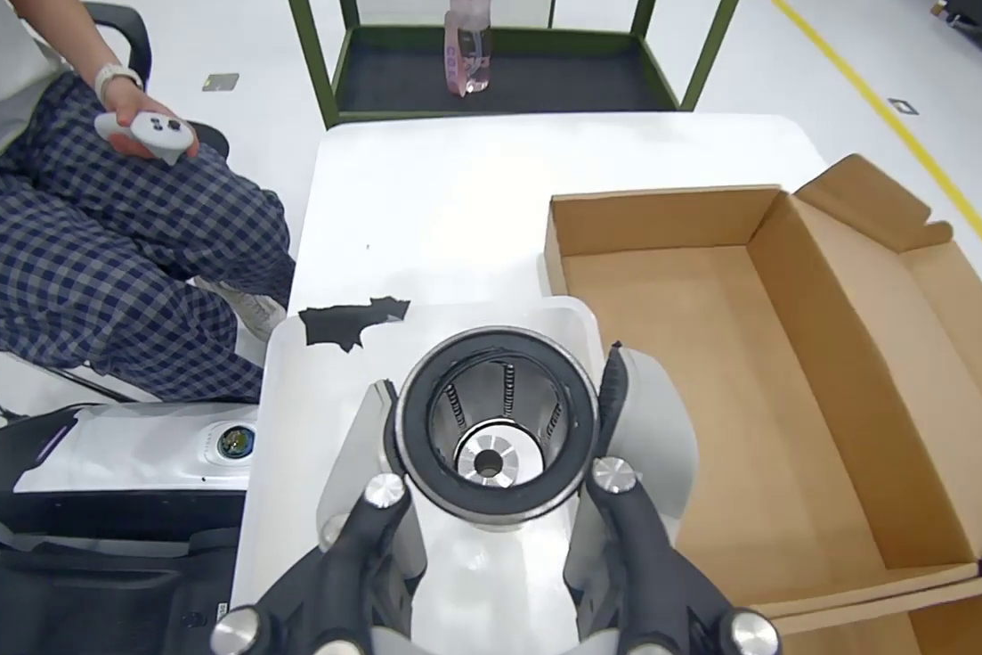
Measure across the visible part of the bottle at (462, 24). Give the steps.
Physical span ≈ 8.3 cm
Edge pixels: (445, 24), (488, 26)
Apparent span = √((488 - 445)² + (26 - 24)²) = 43 px
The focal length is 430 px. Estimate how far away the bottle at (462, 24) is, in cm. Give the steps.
Depth = focal length × physical span / apparent span = 430 × 8.3 / 43 = 83.0 cm
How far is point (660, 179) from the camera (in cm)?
46.0
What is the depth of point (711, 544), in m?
0.29
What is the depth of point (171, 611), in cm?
52.8
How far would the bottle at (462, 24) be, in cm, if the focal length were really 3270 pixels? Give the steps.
Depth = focal length × physical span / apparent span = 3270 × 8.3 / 43 = 631.2 cm
